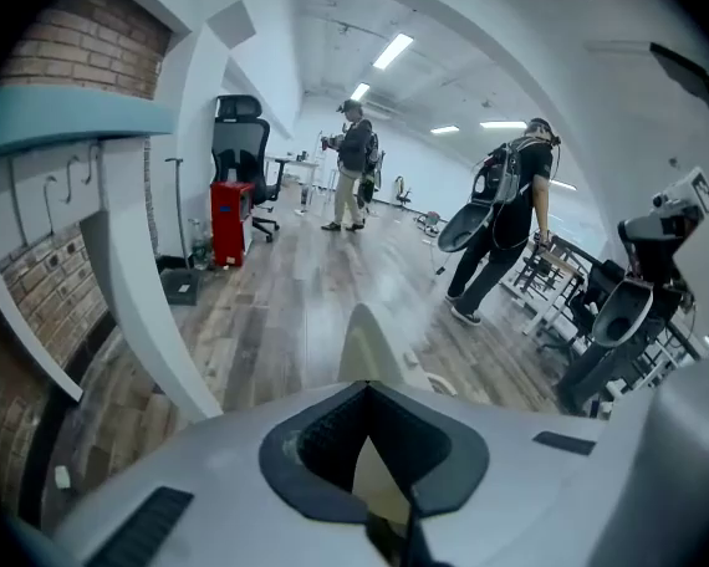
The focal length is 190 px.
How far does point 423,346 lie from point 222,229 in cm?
139.8

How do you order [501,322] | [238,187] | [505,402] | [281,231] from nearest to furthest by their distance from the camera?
[505,402]
[238,187]
[501,322]
[281,231]

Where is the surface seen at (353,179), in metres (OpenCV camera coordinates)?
(-0.015, -1.211, 2.033)

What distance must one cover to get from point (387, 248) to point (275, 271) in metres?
1.472

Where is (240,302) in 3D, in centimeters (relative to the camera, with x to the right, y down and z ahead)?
(-61.6, 10.1, 93.2)

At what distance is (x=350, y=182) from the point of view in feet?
6.727

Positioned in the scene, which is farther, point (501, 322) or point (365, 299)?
point (501, 322)

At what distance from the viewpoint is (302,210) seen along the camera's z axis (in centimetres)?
288.6

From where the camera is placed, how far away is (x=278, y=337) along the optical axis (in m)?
0.819

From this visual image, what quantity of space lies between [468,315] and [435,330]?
391mm

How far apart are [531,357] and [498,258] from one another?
879mm

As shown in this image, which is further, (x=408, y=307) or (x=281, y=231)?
(x=281, y=231)

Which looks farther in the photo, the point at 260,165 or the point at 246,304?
the point at 260,165

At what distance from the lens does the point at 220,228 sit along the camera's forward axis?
100.8 centimetres

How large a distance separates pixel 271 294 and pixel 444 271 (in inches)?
76.15

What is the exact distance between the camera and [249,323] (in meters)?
0.836

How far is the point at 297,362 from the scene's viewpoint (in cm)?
74.2

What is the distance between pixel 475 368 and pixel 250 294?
1.383 metres

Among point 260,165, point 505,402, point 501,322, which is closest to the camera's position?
point 505,402

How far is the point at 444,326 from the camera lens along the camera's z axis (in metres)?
1.210

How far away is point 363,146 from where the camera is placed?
1765 mm

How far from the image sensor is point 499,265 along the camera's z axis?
116.6 centimetres

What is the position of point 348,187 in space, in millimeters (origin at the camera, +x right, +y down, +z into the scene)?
(-72, -1143, 2089)
